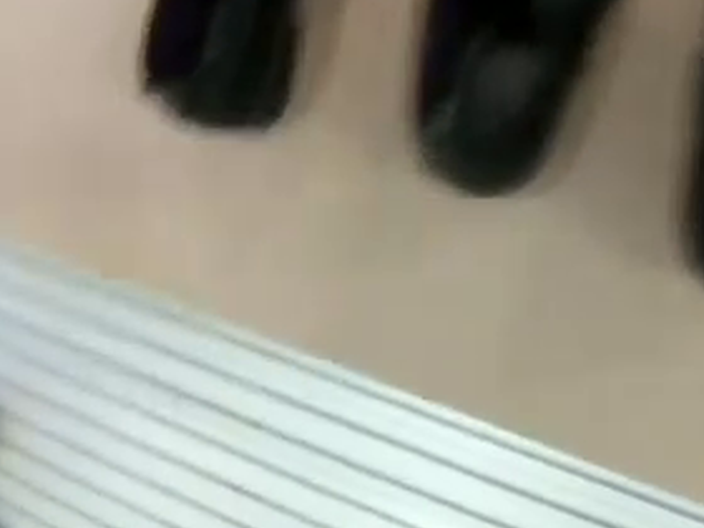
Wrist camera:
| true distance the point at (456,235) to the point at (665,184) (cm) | 12.2 |
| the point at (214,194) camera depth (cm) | 58.2 |
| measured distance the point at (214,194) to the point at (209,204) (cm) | 0.7 |
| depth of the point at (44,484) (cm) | 82.7 |
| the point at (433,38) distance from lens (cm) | 43.5 |
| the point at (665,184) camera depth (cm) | 47.7 |
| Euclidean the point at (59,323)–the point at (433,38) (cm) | 50.8 |
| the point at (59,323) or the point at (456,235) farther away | point at (59,323) |
